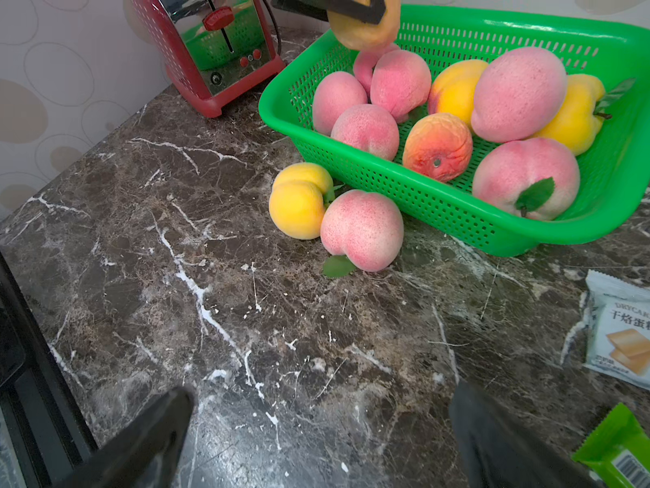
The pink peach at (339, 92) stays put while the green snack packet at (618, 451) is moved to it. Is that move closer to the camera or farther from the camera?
farther
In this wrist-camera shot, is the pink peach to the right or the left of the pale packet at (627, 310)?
left
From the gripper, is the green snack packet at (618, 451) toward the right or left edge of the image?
right
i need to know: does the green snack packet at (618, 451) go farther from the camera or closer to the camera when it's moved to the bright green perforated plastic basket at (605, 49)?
farther
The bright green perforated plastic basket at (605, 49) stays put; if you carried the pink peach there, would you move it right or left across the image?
right
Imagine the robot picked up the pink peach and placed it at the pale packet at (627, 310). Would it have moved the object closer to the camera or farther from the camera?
closer
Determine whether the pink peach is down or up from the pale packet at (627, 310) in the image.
up
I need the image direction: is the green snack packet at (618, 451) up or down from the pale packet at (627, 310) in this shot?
down
